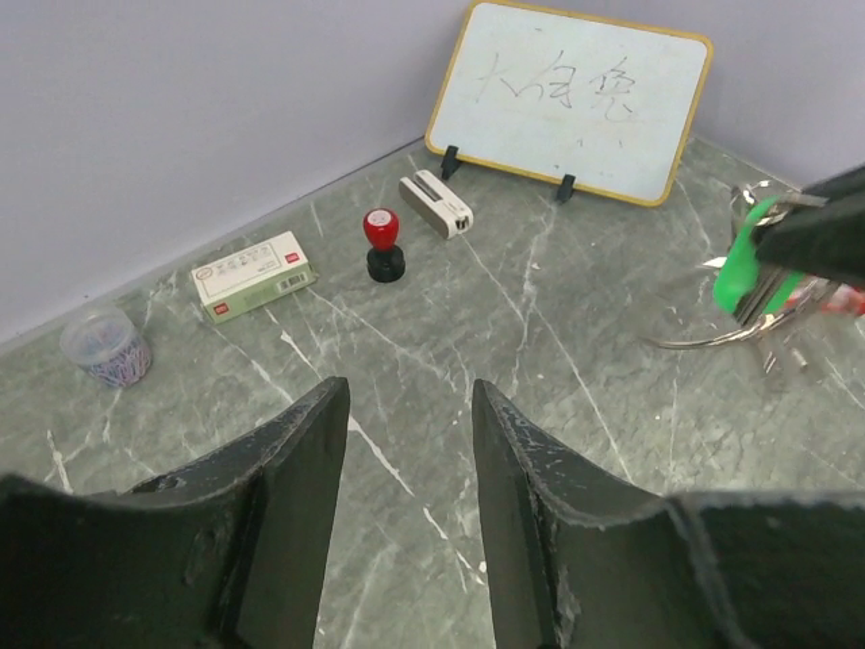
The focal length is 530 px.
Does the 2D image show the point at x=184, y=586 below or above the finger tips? below
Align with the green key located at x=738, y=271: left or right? right
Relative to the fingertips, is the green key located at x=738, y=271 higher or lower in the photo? higher
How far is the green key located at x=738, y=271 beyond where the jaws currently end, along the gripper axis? 40 millimeters
